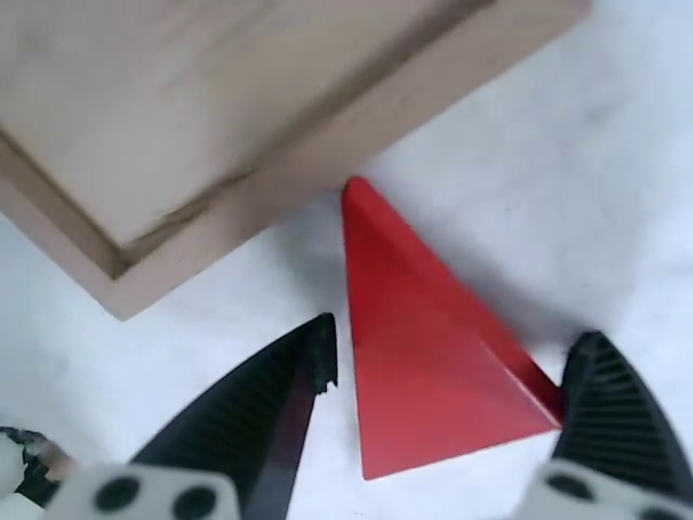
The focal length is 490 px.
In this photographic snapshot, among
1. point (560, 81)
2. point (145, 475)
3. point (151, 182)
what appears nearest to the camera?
point (145, 475)

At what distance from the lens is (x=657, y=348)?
126 mm

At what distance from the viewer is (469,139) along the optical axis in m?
0.105

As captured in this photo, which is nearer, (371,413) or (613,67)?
(613,67)

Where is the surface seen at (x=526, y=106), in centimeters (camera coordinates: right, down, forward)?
(3.8, -3.0, 10.0)

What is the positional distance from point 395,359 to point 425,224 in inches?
1.33

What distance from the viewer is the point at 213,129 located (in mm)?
110

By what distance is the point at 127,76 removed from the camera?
0.349ft

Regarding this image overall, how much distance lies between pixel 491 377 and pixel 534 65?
0.218 feet

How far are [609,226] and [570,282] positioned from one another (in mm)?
16

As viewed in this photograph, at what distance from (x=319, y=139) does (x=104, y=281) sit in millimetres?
74

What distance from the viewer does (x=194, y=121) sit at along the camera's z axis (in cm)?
10.9

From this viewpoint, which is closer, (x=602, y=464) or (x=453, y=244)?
(x=602, y=464)

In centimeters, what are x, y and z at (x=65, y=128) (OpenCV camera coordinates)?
(-6.4, -2.9, 11.5)

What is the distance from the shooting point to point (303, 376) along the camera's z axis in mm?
112

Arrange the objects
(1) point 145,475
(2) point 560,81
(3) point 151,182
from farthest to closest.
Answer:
1. (3) point 151,182
2. (2) point 560,81
3. (1) point 145,475

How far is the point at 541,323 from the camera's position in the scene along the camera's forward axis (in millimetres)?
127

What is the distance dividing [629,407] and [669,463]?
1.4 cm

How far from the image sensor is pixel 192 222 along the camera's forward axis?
12.1 cm

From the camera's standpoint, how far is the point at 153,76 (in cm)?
10.5

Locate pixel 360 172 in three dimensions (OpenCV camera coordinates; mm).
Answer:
(5, -18, 112)

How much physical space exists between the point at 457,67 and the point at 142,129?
70mm

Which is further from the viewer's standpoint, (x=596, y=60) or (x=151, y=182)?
(x=151, y=182)
